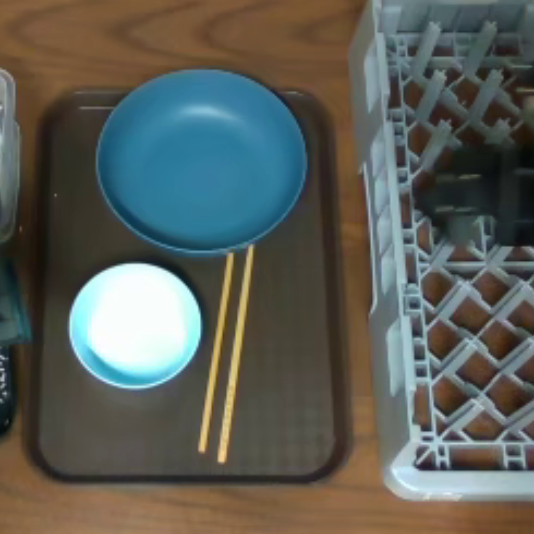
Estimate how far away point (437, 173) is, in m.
0.677
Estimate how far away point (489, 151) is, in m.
0.648
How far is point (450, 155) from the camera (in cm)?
65.1
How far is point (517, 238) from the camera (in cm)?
64.2
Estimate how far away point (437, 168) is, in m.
0.677
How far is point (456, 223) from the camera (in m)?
0.655
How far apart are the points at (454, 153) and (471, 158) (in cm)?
1.2
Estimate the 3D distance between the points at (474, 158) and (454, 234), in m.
0.051
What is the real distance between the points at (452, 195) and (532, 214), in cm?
5.3
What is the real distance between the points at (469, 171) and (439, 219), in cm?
4.5
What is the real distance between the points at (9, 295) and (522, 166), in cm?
35.4
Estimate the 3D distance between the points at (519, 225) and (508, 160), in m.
0.043
